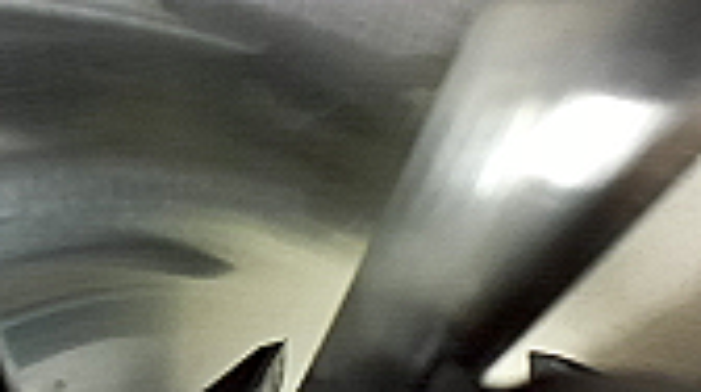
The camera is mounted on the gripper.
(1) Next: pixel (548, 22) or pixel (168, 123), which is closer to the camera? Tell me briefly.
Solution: Looks like pixel (548, 22).
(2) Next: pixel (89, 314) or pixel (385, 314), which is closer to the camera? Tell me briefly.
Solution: Looks like pixel (385, 314).
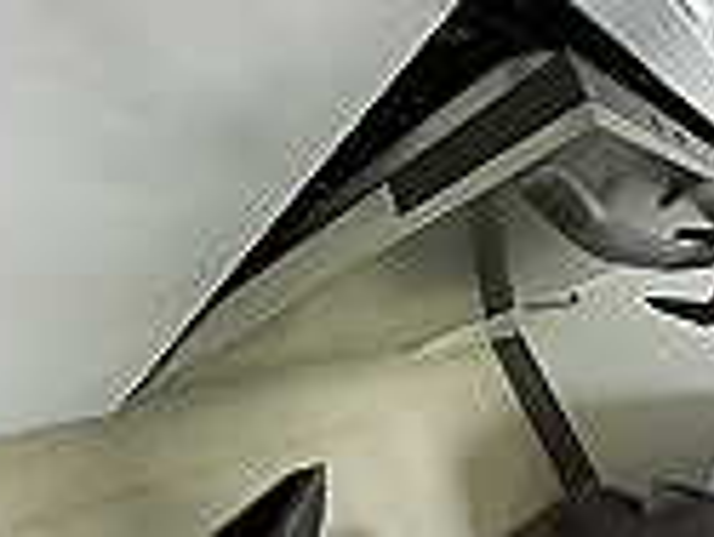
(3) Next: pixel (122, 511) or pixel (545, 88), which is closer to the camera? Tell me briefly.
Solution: Looks like pixel (545, 88).
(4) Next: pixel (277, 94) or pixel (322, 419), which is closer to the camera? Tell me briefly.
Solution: Looks like pixel (277, 94).
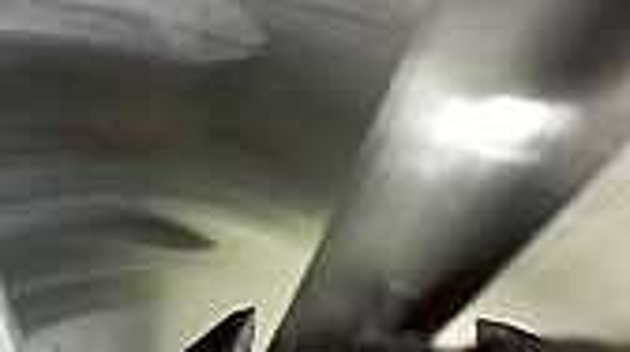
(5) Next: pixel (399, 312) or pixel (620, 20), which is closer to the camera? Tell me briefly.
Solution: Looks like pixel (620, 20).
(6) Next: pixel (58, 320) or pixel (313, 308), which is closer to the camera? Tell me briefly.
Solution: Looks like pixel (313, 308).
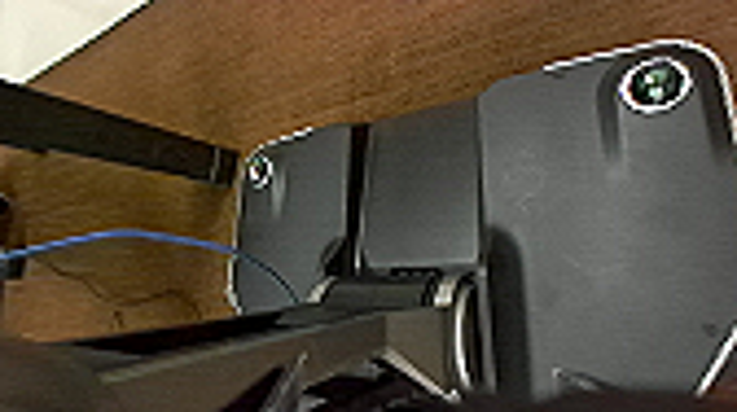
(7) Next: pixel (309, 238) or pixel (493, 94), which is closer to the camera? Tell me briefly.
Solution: Looks like pixel (493, 94).
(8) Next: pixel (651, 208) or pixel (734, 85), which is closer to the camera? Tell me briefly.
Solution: Looks like pixel (651, 208).
